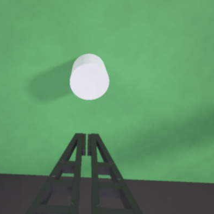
The camera depth at the cylinder located at (89,77) is 17.3 cm.
The camera depth at the spot at (199,87) is 25.0 cm.
The camera depth at the spot at (19,54) is 18.8 cm.
